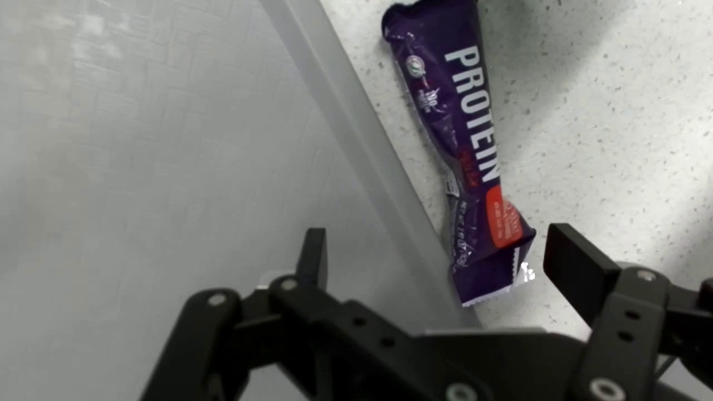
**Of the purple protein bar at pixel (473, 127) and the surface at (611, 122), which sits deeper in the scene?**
the surface at (611, 122)

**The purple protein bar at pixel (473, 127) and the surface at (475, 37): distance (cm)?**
3.8 centimeters

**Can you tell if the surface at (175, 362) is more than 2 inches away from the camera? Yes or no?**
yes

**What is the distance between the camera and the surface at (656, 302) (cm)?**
9.8 centimeters

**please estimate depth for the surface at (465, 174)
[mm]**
178 millimeters

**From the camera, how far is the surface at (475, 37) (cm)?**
17.1 centimeters

